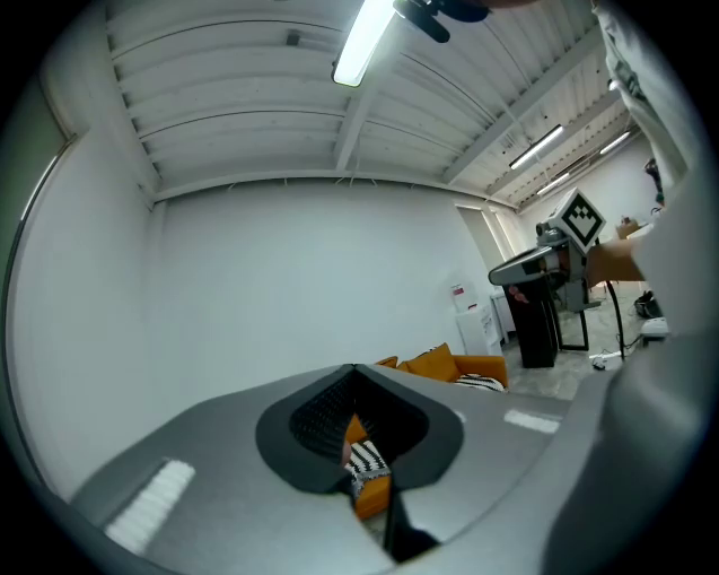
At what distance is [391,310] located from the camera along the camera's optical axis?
1557 mm

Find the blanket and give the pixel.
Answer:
(367,462)

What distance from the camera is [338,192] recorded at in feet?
5.71

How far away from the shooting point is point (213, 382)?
2.855 ft

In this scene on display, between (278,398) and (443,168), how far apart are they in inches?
129.77

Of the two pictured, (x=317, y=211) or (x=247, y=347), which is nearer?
(x=247, y=347)

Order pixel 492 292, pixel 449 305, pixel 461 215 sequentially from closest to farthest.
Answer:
pixel 449 305
pixel 492 292
pixel 461 215

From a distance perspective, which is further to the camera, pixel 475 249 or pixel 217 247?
pixel 475 249

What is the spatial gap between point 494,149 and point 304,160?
121.33 inches

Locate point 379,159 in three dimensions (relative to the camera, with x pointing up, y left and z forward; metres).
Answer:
(1.605, -0.257, 1.828)

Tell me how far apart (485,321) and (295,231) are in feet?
7.05

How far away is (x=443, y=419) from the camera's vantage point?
1.96 inches

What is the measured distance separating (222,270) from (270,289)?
1.358 ft

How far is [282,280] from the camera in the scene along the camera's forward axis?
126.8cm

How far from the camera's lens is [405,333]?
5.064ft

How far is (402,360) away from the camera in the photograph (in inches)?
57.17

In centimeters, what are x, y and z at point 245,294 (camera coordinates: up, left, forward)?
(-5.3, 84.9, 113.0)

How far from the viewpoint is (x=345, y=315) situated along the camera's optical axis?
138.5 centimetres
